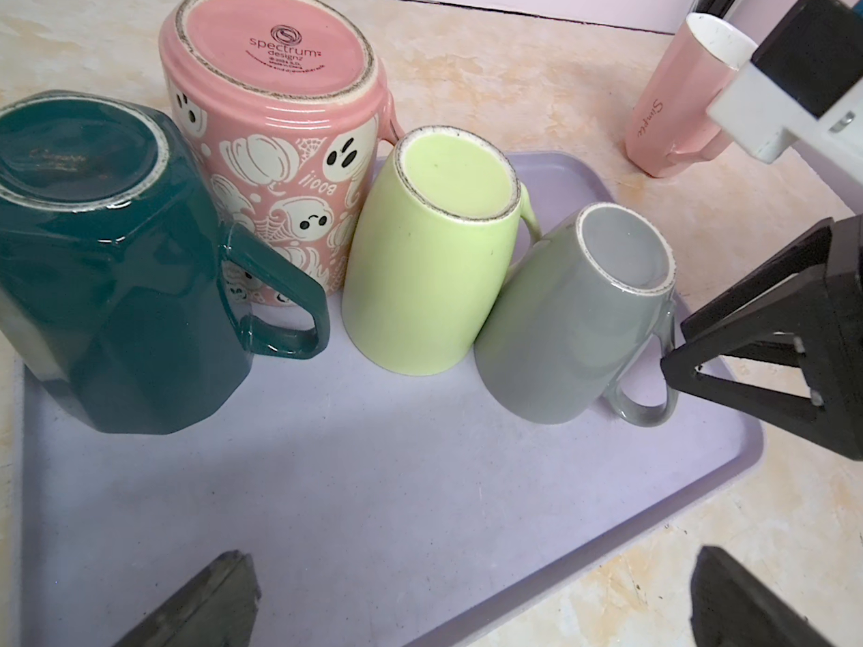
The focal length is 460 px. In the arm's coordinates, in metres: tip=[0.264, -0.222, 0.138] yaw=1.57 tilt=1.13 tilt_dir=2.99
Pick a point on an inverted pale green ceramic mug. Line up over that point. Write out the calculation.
Inverted pale green ceramic mug: at (431, 260)
Going straight down, the gripper lands at: (378, 628)
Offset right in the picture ≈ -0.004 m
Offset up in the picture ≈ 0.116 m
Picture right, in the arm's axes = (cos(yaw), sin(yaw)) = (cos(1.57), sin(1.57)) = (0.001, 1.000)
Picture up, in the arm's axes = (-sin(yaw), cos(yaw)) = (-1.000, 0.001)
Move = offset right × picture right + offset up × picture up = -0.004 × (0.001, 1.000) + 0.116 × (-1.000, 0.001) = (-0.116, -0.004) m
Goal = tip + move = (0.264, -0.222) + (-0.116, -0.004) = (0.148, -0.226) m
Distance to move = √((-0.116)² + (-0.004)²) = 0.116 m
Lined up already (within 0.02 m)? 0.116 ≥ 0.02, so no
